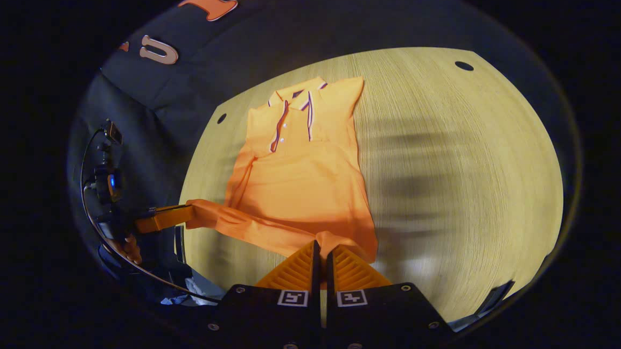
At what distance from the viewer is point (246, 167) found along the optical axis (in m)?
0.34

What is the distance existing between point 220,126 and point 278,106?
0.29 metres

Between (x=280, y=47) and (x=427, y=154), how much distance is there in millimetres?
519

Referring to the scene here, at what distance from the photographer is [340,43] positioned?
1.195ft

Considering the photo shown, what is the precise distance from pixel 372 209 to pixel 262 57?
58.7 centimetres

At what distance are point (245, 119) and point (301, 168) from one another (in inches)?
12.16

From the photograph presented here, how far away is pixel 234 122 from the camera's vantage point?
49.8cm

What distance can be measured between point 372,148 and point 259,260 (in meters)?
0.28

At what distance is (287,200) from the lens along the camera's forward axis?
0.27m

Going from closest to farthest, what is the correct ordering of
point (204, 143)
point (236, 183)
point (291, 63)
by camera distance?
point (236, 183) → point (291, 63) → point (204, 143)

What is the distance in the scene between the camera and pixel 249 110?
45.3 centimetres

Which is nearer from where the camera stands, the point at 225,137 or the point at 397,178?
the point at 397,178

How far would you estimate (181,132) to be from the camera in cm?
67.7

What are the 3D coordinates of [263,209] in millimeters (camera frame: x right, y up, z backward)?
(-80, -67, -282)

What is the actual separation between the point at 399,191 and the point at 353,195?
0.206 feet

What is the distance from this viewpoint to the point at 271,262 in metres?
0.24

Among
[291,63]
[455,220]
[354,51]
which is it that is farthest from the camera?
[291,63]

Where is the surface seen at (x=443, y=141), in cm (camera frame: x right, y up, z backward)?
(19.5, 5.6, -19.6)

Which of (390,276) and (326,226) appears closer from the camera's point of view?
(390,276)

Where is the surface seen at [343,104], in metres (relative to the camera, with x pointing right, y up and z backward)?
(0.063, 0.154, -0.305)

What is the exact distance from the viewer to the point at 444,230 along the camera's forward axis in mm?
154

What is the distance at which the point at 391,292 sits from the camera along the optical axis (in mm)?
59

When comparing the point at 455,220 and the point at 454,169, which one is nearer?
the point at 455,220
